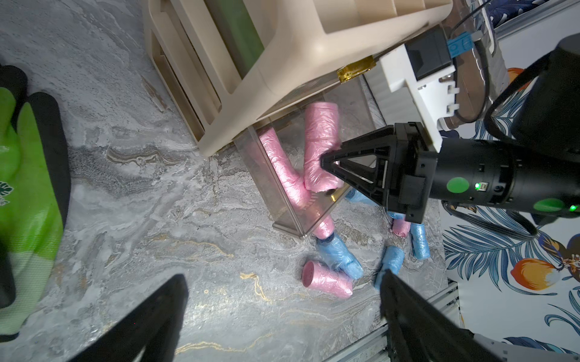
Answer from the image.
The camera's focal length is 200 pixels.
Quick one: down or up in the image to get the gripper clear of the pink roll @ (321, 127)?

down

From the camera's point of view, does the pink roll need to move closer or farther to get to the beige organizer @ (317, 35)?

closer

In the photo, do the fingertips sit to the right or to the left of the pink roll?

left

